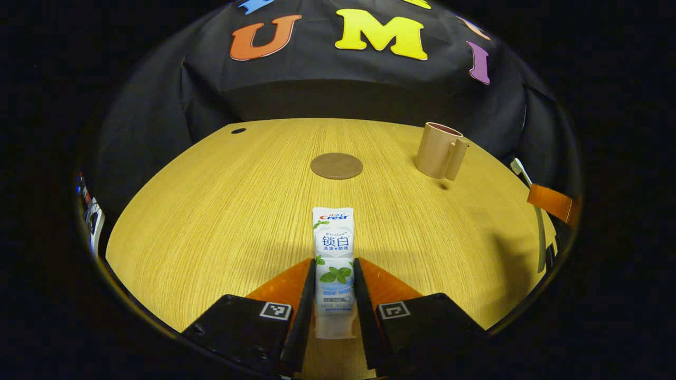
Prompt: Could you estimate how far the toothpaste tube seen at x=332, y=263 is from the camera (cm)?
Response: 12.2

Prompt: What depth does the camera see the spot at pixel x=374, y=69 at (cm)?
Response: 41.7

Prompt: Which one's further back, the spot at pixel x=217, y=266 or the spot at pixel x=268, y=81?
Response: spot at pixel x=268, y=81

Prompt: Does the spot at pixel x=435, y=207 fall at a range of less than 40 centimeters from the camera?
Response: yes

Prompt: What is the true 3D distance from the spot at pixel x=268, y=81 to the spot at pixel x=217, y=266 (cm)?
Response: 62.3

